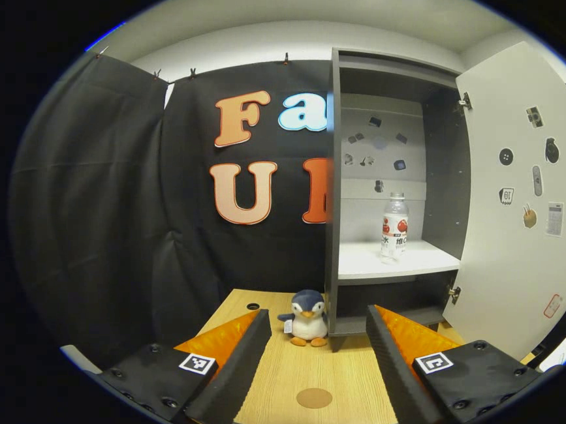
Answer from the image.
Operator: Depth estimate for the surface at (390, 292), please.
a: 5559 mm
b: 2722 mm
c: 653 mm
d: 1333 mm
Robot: c: 653 mm
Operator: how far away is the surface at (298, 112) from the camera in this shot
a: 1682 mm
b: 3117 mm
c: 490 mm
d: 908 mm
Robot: d: 908 mm
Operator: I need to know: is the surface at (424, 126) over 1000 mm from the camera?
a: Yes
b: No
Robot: b: No
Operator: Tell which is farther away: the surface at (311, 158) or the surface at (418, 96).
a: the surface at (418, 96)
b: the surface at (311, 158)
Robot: b: the surface at (311, 158)
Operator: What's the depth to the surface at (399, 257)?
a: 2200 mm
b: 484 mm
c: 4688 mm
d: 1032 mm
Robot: b: 484 mm
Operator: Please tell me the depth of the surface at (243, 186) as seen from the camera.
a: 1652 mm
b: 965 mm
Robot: b: 965 mm
